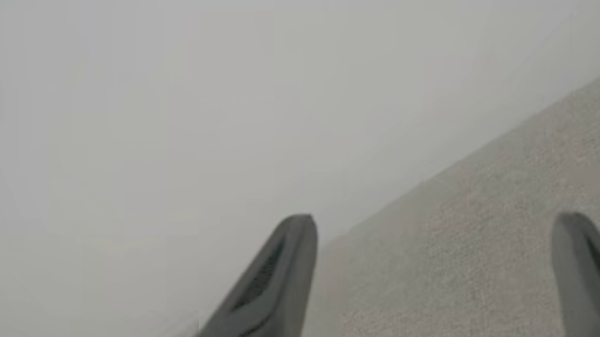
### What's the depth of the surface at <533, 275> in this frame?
0.277 meters

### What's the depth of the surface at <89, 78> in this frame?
0.603 meters

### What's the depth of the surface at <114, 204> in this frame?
0.671 meters

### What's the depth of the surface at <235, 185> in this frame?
0.634 meters

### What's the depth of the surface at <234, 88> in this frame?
0.581 meters

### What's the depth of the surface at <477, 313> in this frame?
0.293 meters

